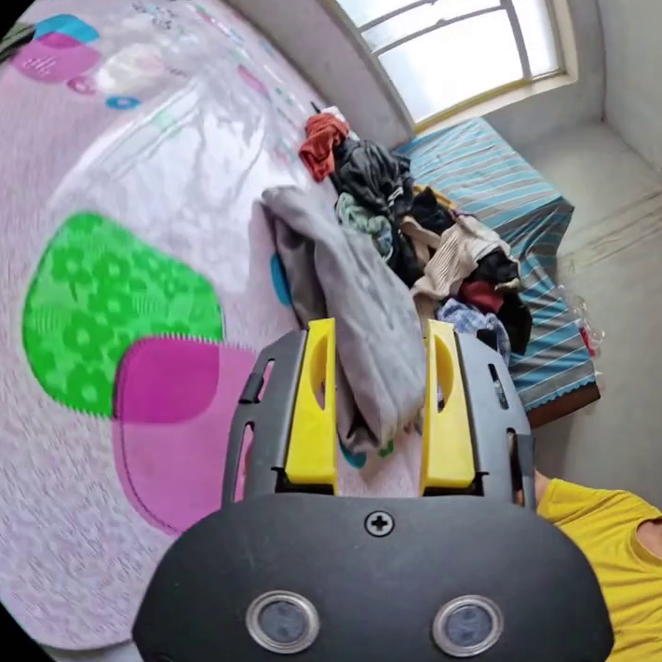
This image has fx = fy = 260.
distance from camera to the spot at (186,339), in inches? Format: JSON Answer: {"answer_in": 6.4}
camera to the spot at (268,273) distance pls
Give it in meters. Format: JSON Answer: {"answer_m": 0.267}
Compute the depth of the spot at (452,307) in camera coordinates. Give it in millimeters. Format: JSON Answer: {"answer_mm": 668}
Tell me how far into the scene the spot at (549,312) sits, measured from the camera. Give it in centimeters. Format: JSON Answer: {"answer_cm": 88.6}
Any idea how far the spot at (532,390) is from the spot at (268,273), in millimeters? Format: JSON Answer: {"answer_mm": 1122}
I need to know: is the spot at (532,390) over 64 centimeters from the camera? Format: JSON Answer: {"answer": true}
